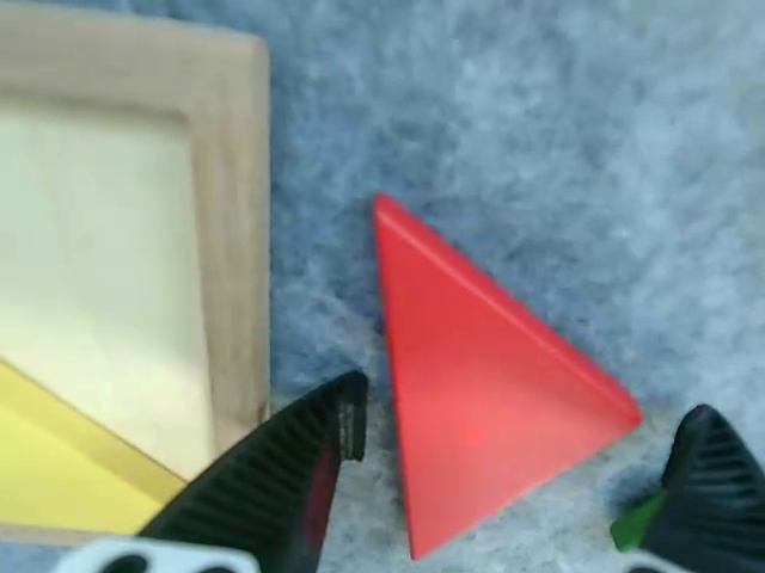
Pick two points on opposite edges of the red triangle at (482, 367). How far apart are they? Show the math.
Real span ≈ 3.7 cm
Edge pixels: (392, 377), (585, 356)
Span in the image = √((585 - 392)² + (377 - 356)²) = 194 px
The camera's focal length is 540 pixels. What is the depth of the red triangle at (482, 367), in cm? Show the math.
Distance = focal length · real span / span in the image = 540 · 3.7 / 194 = 10.3 cm
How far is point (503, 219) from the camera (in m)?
0.092
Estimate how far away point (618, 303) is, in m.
0.101
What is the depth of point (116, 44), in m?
0.071
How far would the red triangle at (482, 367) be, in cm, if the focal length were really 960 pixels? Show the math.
Distance = focal length · real span / span in the image = 960 · 3.7 / 194 = 18.3 cm
